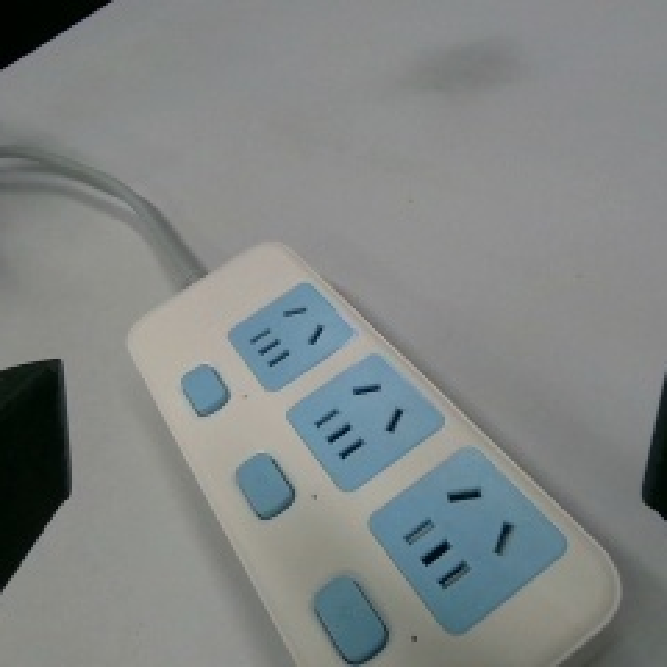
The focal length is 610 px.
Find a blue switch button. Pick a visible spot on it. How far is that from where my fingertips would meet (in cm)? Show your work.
Where the fingertips would meet: at (341, 368), depth ≈ 11.2 cm
Blue switch button: at (348, 618), depth ≈ 13.7 cm
Ahead = object depth - fingertip depth = 13.7 - 11.2 = 2.5 cm
Right of the fingertips ≈ 0.4 cm
Down from the fingertips ≈ 5.9 cm
Distance = √(ahead² + right² + down²) = √(2.5² + 0.4² + 5.9²) = 6.4 cm
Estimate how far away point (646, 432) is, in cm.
17.2
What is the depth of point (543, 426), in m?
0.183
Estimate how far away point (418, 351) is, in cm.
21.5
